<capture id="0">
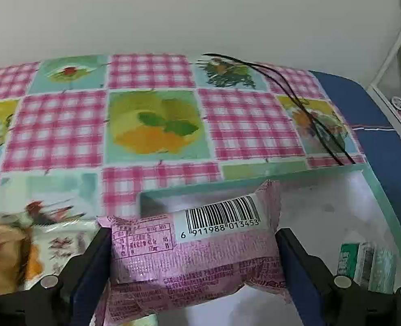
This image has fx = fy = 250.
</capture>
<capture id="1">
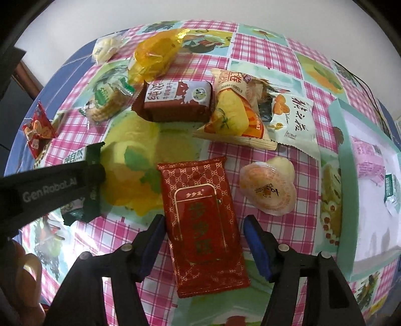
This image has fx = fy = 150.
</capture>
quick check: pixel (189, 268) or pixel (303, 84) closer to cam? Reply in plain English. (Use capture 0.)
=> I'd say pixel (189, 268).
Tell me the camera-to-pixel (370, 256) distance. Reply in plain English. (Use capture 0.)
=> Pixel (370, 256) sits about 0.137 m away.
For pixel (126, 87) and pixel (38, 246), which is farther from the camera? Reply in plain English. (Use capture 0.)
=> Pixel (126, 87) lies farther out.
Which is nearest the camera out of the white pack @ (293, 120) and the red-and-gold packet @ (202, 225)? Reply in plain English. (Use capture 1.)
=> The red-and-gold packet is closer.
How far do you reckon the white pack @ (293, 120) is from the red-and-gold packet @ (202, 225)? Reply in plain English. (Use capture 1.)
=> Approximately 0.130 m.
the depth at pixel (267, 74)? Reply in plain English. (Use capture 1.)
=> Pixel (267, 74) sits about 0.172 m away.
